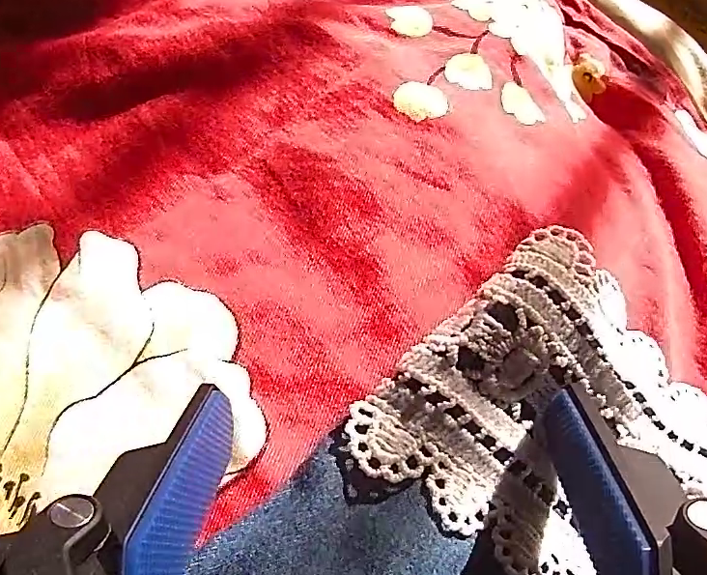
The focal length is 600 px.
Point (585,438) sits 9 cm from the camera.
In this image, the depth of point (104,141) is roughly 16 cm.
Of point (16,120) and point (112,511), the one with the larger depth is point (16,120).
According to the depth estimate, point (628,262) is 16 cm from the camera.
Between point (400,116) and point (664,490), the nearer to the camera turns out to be point (664,490).
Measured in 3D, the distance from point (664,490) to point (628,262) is 10 cm.
